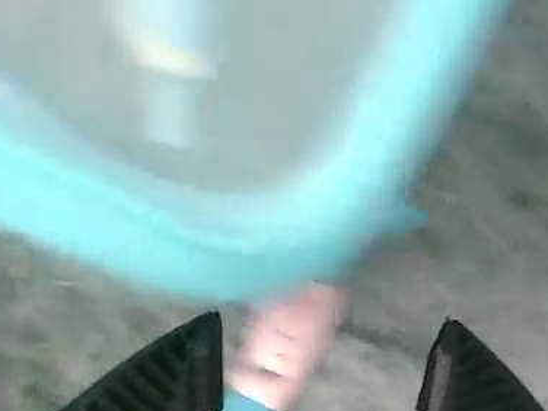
Question: How much distance separates the camera from the pouch at (163, 101)?
Answer: 146 mm

Question: Can you estimate how far the pouch at (163, 101) is from the surface at (518, 315)?
Answer: 93 mm

Question: how far away is the surface at (233, 382) from the camera in this shot
Answer: 158 mm

Question: Guess how far the surface at (286, 153) is from the lens.
Answer: 147 mm

Question: Depth estimate for the surface at (110, 77), please.
Answer: 146 mm

Question: What's the length of the vector from the surface at (286, 153) to the surface at (233, 382)?
Answer: 57 mm

Question: Compute the depth of the surface at (76, 318) in camera coordinates.
Answer: 155 mm

